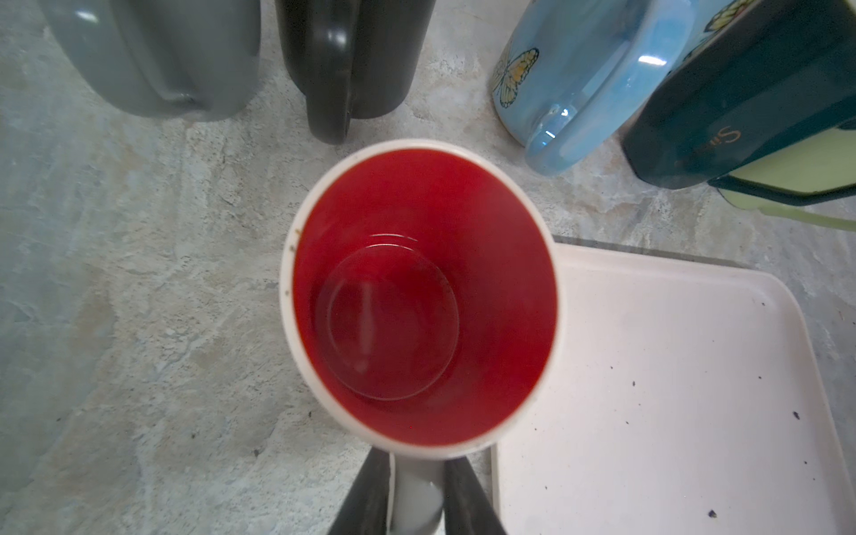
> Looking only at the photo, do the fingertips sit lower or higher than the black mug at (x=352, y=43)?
lower
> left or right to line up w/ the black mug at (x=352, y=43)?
left
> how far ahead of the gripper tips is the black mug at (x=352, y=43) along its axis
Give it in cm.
around 7.0 centimetres
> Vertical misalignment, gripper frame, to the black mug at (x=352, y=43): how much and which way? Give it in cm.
11.2 centimetres up
